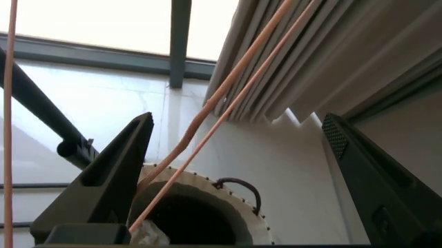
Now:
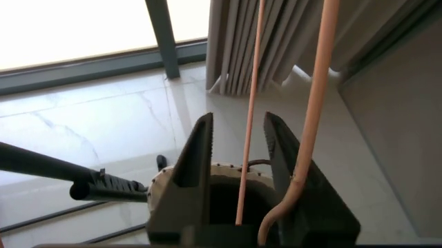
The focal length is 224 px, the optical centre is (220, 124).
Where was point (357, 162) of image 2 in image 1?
[324, 213]
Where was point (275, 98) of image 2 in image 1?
[263, 133]
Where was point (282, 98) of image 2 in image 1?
[270, 135]
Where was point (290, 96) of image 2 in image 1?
[277, 134]
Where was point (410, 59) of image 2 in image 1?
[389, 129]
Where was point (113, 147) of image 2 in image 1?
[97, 135]
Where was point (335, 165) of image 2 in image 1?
[304, 211]
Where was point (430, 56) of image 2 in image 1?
[405, 131]
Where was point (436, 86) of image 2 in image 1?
[406, 158]
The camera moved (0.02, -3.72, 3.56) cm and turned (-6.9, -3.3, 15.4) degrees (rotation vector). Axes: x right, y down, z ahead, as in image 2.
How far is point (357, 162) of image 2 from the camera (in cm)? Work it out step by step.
In image 1: (324, 213)
Lens distortion: small
Corrected for the turn = (324, 213) rotated by (6.9, 3.3, -15.4) degrees = (353, 154)
Shift in y = 154 - 162 = -8 px, too small to triangulate
Depth ≈ 112.0 cm
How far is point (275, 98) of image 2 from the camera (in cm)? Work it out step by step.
In image 1: (263, 133)
Lens distortion: small
Corrected for the turn = (263, 133) rotated by (6.9, 3.3, -15.4) degrees = (274, 93)
Shift in y = 93 - 98 = -5 px, too small to triangulate
Depth ≈ 118.6 cm
